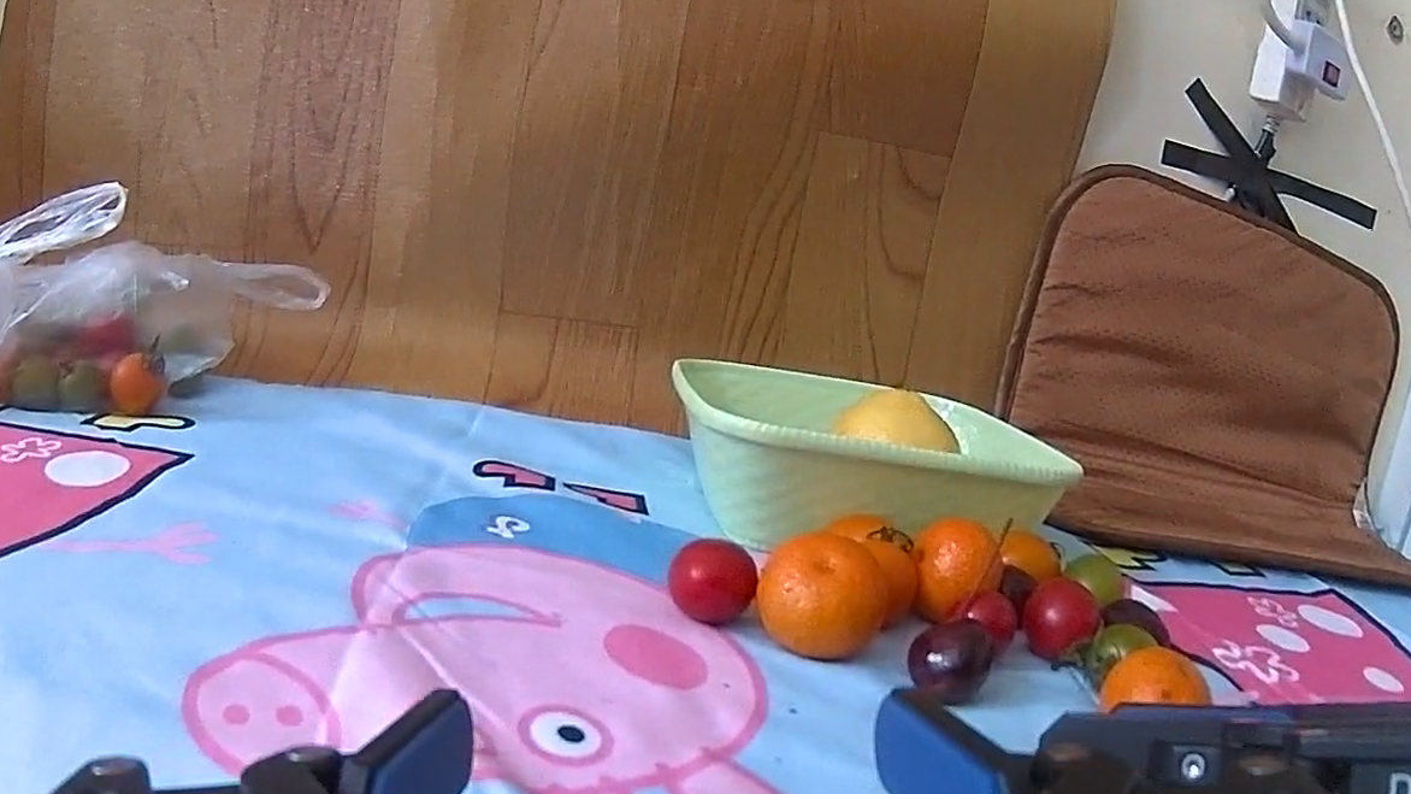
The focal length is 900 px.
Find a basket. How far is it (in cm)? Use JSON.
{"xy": [774, 476], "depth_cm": 34.3}
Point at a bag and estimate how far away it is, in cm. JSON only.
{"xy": [119, 323], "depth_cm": 38.8}
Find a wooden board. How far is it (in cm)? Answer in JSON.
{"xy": [620, 24], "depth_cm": 47.7}
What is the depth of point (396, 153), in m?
0.506
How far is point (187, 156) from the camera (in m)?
0.494
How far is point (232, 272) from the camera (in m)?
0.451
